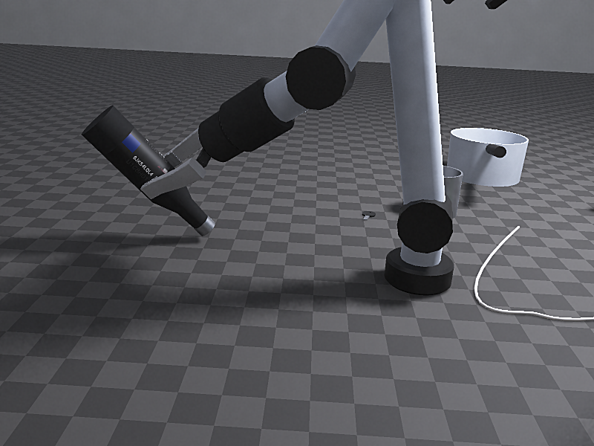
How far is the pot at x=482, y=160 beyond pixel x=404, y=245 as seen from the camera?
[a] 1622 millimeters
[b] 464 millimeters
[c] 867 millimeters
b
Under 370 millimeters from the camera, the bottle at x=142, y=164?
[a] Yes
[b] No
b
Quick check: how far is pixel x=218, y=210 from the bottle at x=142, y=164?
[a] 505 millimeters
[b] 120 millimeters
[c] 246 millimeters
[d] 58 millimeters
c
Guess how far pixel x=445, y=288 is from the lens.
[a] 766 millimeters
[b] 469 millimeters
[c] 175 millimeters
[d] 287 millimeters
a
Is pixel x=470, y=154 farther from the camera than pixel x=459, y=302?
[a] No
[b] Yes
b
